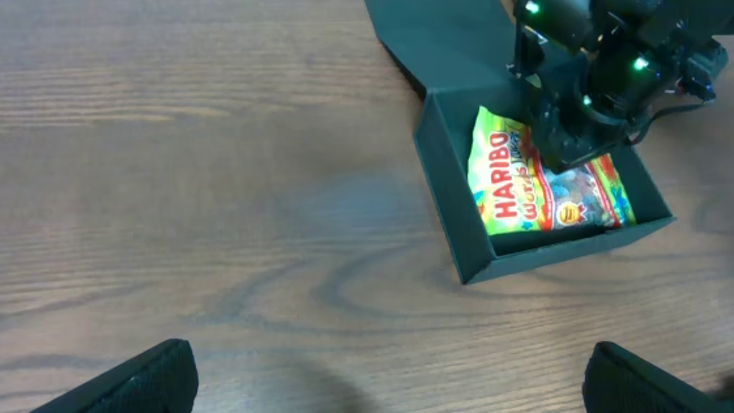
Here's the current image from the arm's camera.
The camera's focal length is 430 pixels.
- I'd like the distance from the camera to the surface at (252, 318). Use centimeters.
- Roughly 38.9 centimeters.
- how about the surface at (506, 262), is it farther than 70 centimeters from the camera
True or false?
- False
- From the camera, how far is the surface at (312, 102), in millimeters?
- That's 498 millimeters.
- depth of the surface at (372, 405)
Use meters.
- Looks like 0.367 meters.
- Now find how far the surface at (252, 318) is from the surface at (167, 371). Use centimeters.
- 31.6 centimeters
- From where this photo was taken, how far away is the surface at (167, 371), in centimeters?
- I'd say 8.6 centimeters.
